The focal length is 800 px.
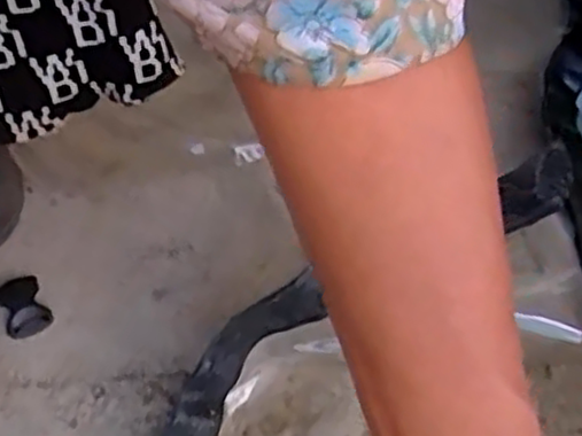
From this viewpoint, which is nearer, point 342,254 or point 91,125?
point 342,254

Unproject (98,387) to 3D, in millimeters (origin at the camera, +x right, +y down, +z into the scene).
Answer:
(-109, 96, 458)

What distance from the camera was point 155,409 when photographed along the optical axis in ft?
1.483

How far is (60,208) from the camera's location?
52.6cm

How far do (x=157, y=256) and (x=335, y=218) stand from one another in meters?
0.299

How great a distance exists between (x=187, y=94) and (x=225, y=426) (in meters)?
0.248

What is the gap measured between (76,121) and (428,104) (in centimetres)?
39.0

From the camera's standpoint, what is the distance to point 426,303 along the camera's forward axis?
0.223m

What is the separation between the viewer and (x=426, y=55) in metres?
0.220

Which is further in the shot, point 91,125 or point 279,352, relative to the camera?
point 91,125

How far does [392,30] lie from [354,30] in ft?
0.034

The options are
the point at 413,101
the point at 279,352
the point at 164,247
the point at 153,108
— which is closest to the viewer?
the point at 413,101

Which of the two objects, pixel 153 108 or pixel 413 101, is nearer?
pixel 413 101

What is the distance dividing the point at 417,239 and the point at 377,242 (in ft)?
0.037

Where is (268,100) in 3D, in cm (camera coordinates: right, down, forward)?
(-0.7, -3.4, 23.3)

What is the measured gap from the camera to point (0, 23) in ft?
1.201

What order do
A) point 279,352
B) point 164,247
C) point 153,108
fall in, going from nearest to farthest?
point 279,352, point 164,247, point 153,108

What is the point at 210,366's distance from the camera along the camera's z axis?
42.5cm

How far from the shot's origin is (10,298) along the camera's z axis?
0.483 metres

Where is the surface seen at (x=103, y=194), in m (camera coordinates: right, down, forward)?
(-0.124, -0.016, 0.533)

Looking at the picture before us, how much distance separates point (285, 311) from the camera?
42.9 centimetres

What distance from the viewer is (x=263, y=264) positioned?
1.666 ft

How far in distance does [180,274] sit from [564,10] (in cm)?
37.8
